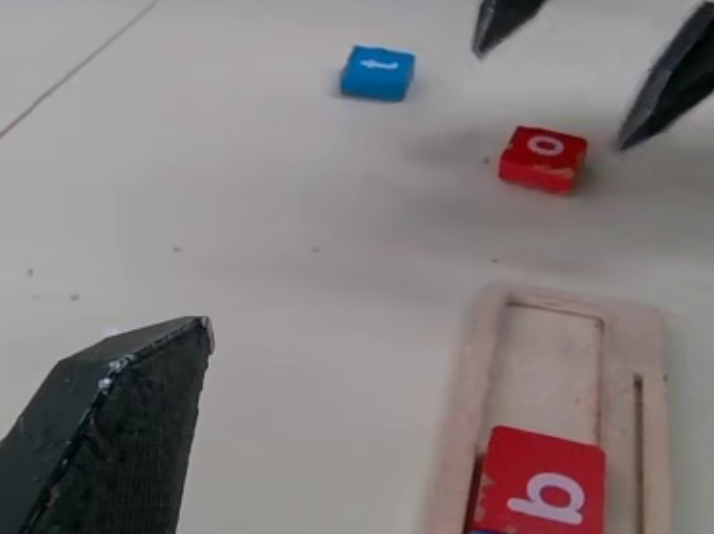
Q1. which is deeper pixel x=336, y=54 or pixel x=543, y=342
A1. pixel x=336, y=54

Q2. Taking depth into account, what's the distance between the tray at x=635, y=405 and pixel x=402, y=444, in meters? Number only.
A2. 0.068

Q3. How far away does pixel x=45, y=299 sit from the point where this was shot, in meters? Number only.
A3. 0.238

